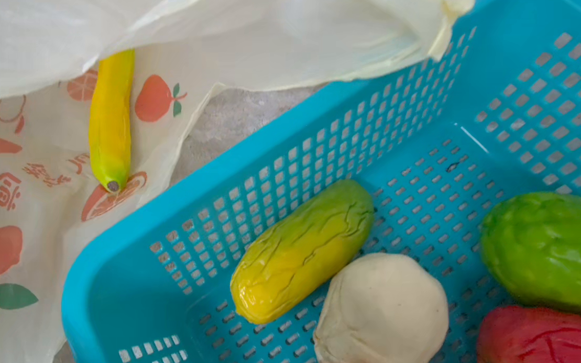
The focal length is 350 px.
Operator: Give the depth of the spot at pixel column 546, row 285 relative to the camera.
(a) 14 cm
(b) 24 cm
Robot: (b)
Operator: Looking at this photo, what's the depth of the spot at pixel column 78, row 268?
(a) 4 cm
(b) 16 cm
(c) 8 cm
(d) 31 cm
Robot: (b)
Operator: Which is the more faraway one, the spot at pixel column 173, row 90 or the spot at pixel column 254, row 246?
(a) the spot at pixel column 173, row 90
(b) the spot at pixel column 254, row 246
Robot: (a)
Operator: How far does the spot at pixel column 215, row 218 lie from the point of view of this shot?
(a) 42 cm
(b) 20 cm
Robot: (b)
Operator: What depth would a depth sensor at the camera report for the spot at pixel column 446, row 75?
(a) 28 cm
(b) 9 cm
(c) 51 cm
(d) 16 cm
Robot: (a)
Operator: distance camera the spot at pixel column 293, row 135
(a) 41 cm
(b) 20 cm
(c) 83 cm
Robot: (b)
Operator: Based on this photo, what's the distance between the spot at pixel column 173, row 90 and the spot at pixel column 215, row 218?
(a) 120 cm
(b) 60 cm
(c) 30 cm
(d) 15 cm
Robot: (d)
